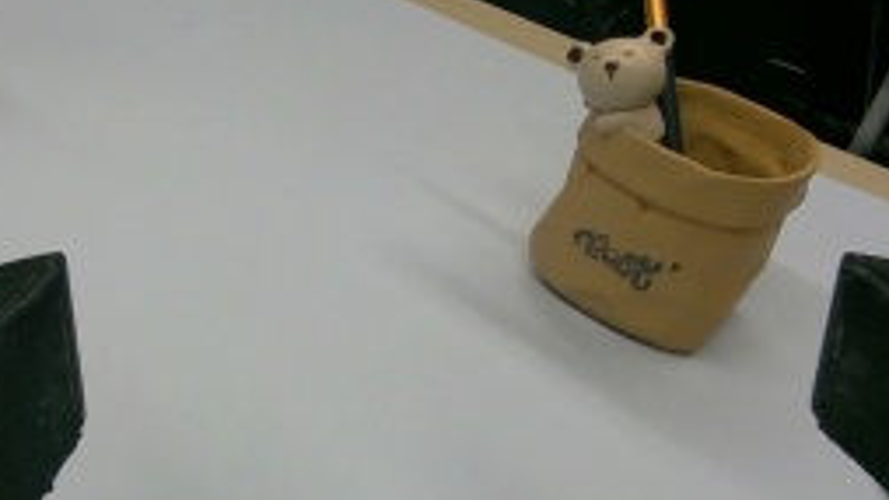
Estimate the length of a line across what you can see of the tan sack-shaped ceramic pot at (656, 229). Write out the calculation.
Real size: about 9.6 cm
Edge pixels: (612, 322), (726, 93)
Apparent size = sqrt((726 - 612)^2 + (322 - 93)^2) = 256 px
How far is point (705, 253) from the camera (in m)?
0.250
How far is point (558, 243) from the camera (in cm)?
28.8
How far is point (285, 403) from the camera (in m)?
0.244
